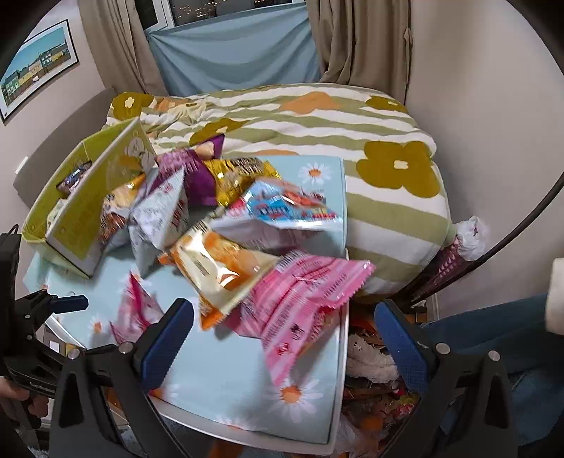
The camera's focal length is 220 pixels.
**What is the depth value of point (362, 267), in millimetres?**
Maybe 143 mm.

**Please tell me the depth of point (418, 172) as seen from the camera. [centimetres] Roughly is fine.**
It's about 52 cm away.

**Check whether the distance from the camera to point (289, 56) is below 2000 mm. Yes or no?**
Yes

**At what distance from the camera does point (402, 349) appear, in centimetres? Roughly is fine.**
I'd estimate 7 cm.

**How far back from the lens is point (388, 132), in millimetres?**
It's about 660 mm away.

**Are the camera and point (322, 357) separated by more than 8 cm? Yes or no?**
Yes

